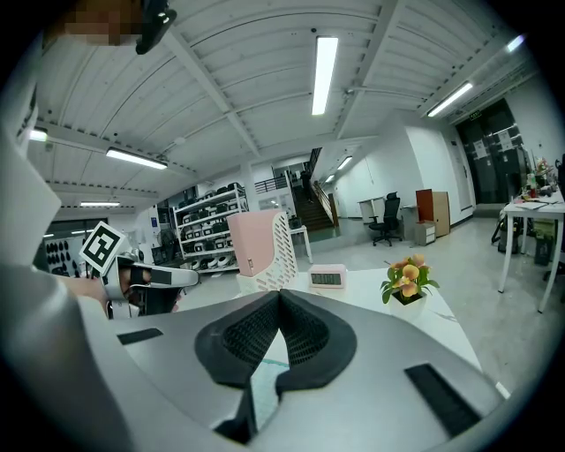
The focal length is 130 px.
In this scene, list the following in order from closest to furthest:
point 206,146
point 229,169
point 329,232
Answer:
point 206,146, point 229,169, point 329,232

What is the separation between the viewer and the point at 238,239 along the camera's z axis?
0.39 m

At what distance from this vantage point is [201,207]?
315.5 cm

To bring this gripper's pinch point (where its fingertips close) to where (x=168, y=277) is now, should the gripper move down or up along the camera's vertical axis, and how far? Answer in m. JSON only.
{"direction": "down", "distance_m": 0.026}

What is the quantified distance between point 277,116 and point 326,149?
201.8 centimetres

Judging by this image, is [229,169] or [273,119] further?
[229,169]

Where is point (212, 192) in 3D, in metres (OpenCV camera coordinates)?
(-1.661, -0.778, 3.026)

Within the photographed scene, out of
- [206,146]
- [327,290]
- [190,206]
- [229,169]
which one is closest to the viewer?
[327,290]

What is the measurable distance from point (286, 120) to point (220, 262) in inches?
136.24

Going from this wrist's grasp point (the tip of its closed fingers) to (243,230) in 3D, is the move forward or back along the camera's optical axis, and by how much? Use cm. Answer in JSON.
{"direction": "forward", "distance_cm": 28.4}

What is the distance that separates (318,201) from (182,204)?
13.593 feet

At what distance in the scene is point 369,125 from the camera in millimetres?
2439

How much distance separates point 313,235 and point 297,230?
1.96m

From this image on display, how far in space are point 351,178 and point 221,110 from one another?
14.480ft

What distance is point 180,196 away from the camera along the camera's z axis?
4.05 meters

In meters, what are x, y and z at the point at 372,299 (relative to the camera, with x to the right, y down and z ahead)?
(0.262, 0.217, 0.307)

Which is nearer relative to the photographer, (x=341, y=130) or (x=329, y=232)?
(x=341, y=130)

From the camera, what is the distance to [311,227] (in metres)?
4.44

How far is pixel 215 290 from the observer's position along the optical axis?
2.15 m

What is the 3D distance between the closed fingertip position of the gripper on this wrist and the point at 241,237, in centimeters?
30.0

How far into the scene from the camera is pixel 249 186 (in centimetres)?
321.9

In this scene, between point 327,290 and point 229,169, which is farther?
point 229,169

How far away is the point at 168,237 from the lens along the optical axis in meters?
3.47

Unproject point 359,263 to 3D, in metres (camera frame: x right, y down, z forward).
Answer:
(1.324, 0.663, 1.984)

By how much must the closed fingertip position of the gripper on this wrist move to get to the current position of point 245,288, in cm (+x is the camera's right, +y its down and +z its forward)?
(-10.6, 16.0, 30.1)

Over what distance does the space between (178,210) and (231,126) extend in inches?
99.28

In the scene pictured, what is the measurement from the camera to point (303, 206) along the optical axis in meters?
4.47
